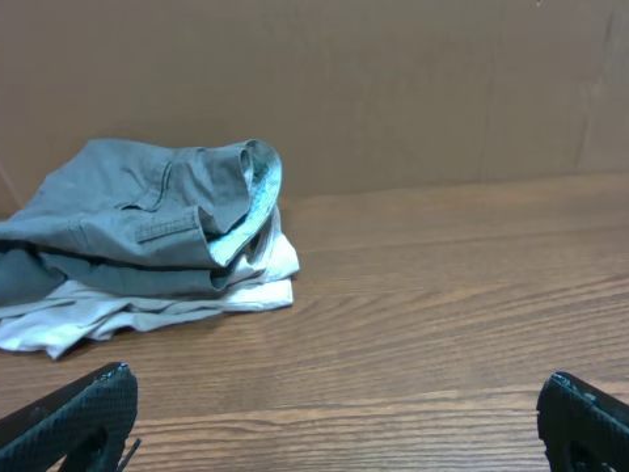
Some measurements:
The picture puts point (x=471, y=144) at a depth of 58.8 cm.
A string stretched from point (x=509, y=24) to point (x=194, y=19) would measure 37.7 cm.
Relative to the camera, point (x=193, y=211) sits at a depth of 33.8 cm.
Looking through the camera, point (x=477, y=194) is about 58.0 cm away.
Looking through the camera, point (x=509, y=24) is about 50.5 cm away.
